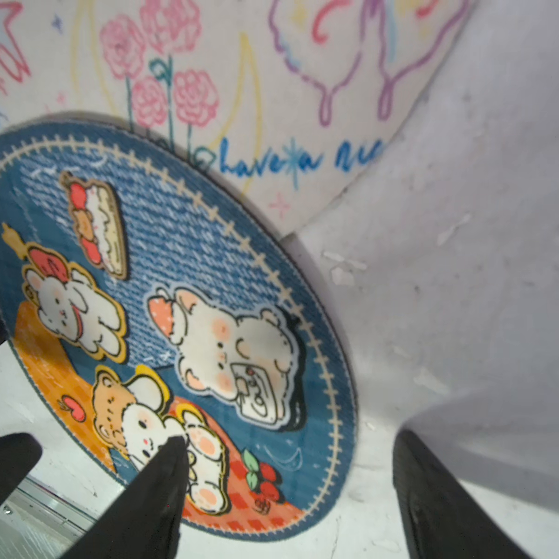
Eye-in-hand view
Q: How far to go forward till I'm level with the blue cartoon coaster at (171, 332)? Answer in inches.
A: 1.1 in.
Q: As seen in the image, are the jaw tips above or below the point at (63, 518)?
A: Above.
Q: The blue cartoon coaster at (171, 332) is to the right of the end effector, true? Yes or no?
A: no
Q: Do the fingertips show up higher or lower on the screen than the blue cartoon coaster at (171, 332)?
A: Lower.
